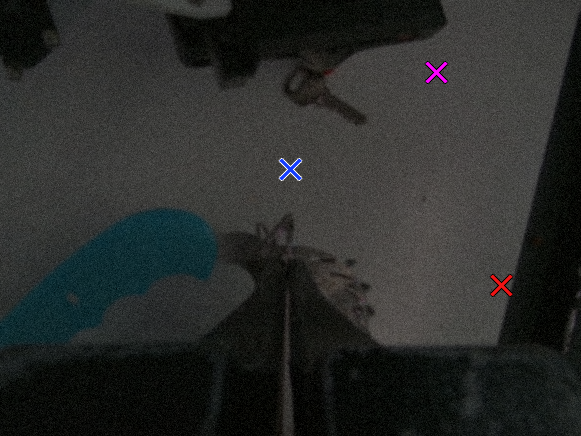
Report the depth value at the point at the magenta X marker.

268 millimetres.

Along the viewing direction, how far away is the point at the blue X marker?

236 millimetres.

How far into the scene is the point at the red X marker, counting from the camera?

246 millimetres.

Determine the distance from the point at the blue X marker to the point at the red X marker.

141 millimetres.

